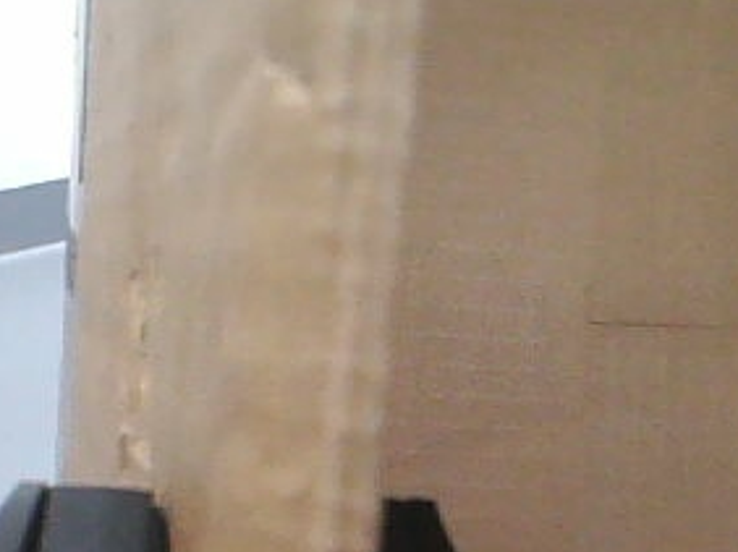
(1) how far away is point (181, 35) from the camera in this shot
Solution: I'd say 4 in.
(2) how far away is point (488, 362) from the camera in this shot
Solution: I'd say 14 in.
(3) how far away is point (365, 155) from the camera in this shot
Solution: I'd say 3 in.
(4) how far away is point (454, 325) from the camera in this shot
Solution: I'd say 14 in.
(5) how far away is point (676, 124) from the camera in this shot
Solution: I'd say 14 in.
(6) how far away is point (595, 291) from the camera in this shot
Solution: I'd say 14 in.
